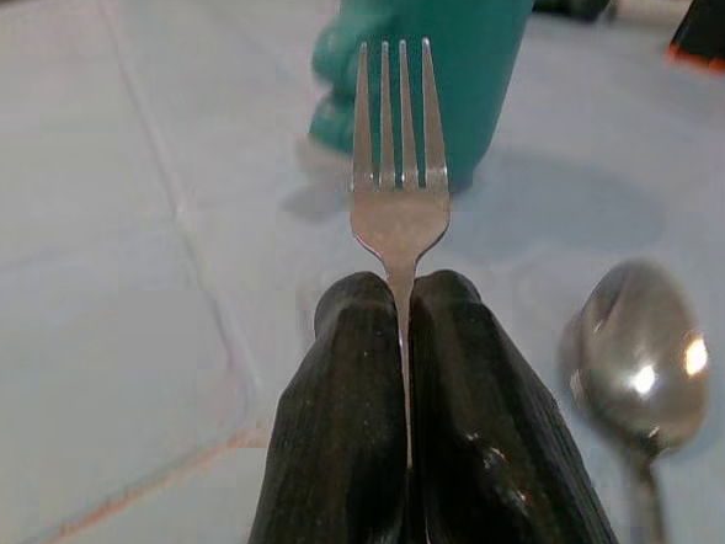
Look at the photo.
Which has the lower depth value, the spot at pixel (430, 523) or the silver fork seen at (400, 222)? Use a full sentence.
Looking at the spot at pixel (430, 523) and the silver fork seen at (400, 222), what sits nearer the lens is the spot at pixel (430, 523).

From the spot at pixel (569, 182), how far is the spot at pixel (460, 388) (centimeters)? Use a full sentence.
The spot at pixel (460, 388) lies at a distance from the spot at pixel (569, 182) of about 21.8 cm.

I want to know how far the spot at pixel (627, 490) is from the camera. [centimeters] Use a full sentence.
Looking through the camera, the spot at pixel (627, 490) is about 13.0 cm away.

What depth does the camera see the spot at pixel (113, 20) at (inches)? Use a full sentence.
Seen from the camera, the spot at pixel (113, 20) lies at a depth of 15.6 in.

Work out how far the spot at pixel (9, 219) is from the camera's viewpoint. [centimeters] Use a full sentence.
The camera sees the spot at pixel (9, 219) at a depth of 19.3 cm.

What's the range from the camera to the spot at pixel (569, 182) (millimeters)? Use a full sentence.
Along the camera's viewing axis, the spot at pixel (569, 182) is 251 mm out.

